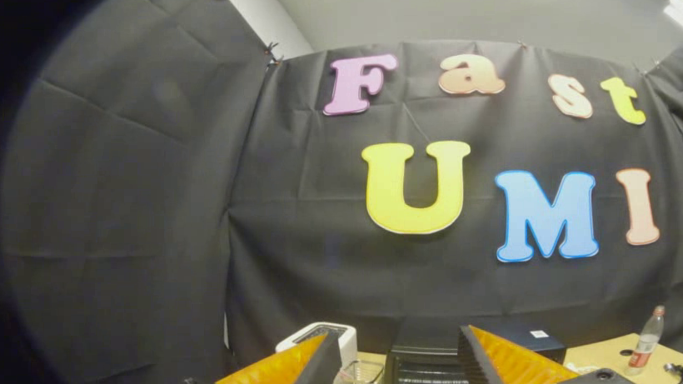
Query: I want to know how far the spot at pixel (351, 137) is from the camera. Tell me briefly.
Result: That's 95.4 cm.
Query: I want to know how far the toaster at (431, 378) is from the camera. Tell me briefly.
Result: That's 44.4 cm.
Query: I want to know how far the spot at pixel (199, 293) is from the camera. Tell me briefly.
Result: That's 71.2 cm.
Query: I want to know how far the spot at pixel (357, 331) is from the camera. Tell me briefly.
Result: That's 74.2 cm.
Query: I want to know how far the spot at pixel (233, 311) is from the camera. Tell me briefly.
Result: That's 86.4 cm.
Query: I want to know how far the spot at pixel (324, 37) is from the camera. Tell me briefly.
Result: That's 245.8 cm.
Query: What's the distance from my viewpoint to the spot at pixel (283, 327)? Tell me briefly.
Result: Looks like 82.2 cm.
